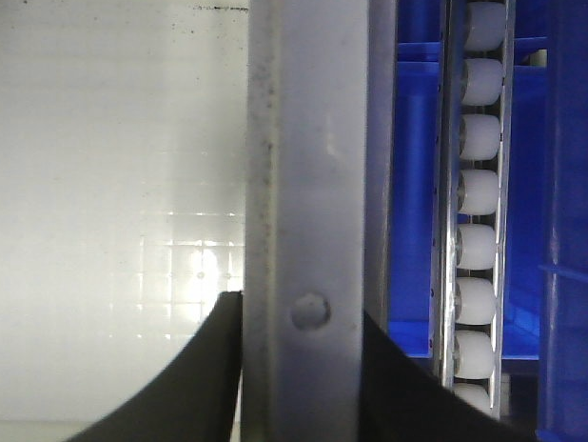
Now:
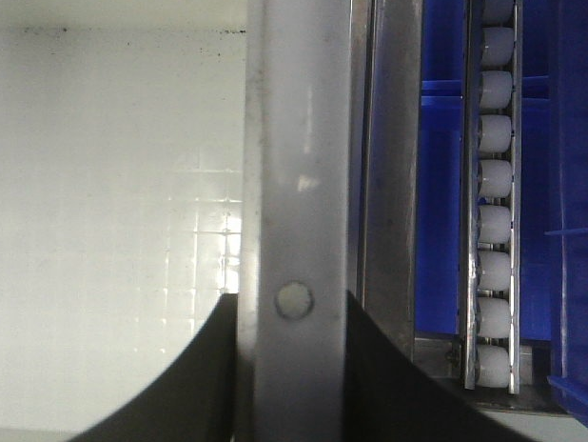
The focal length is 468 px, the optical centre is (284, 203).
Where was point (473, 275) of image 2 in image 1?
[451, 306]
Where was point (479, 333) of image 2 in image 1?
[457, 374]
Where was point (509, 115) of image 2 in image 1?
[496, 113]
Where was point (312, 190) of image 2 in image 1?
moved
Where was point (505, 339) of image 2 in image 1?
[486, 380]
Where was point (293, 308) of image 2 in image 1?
moved
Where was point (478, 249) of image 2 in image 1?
[456, 273]
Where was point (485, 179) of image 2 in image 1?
[467, 192]
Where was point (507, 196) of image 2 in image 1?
[491, 211]
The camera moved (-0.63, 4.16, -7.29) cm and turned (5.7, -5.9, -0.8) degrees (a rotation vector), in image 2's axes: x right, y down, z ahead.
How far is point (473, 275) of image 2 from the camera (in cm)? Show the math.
In image 1: (451, 306)
Lens distortion: small
Corrected for the turn = (451, 306) rotated by (-5.7, 5.9, 0.8) degrees = (511, 365)
Disparity in y = 365 - 275 = 90 px
Pixels from centre = 365 - 203 = 162 px
Depth = (focal length * move down - pixels from centre * move ahead) / disparity = (468 * 4.16 - 162 * (-7.29)) / 90 = (1946.88 - (-1180.98)) / 90 = 3127.86 / 90 = 34.8 cm
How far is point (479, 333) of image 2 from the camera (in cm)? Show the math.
In image 1: (457, 374)
Lens distortion: small
Corrected for the turn = (457, 374) rotated by (-5.7, 5.9, 0.8) degrees = (520, 442)
Disparity in y = 442 - 333 = 109 px
Pixels from centre = 442 - 203 = 239 px
Depth = (focal length * move down - pixels from centre * move ahead) / disparity = (468 * 4.16 - 239 * (-7.29)) / 109 = (1946.88 - (-1742.31)) / 109 = 3689.19 / 109 = 33.8 cm
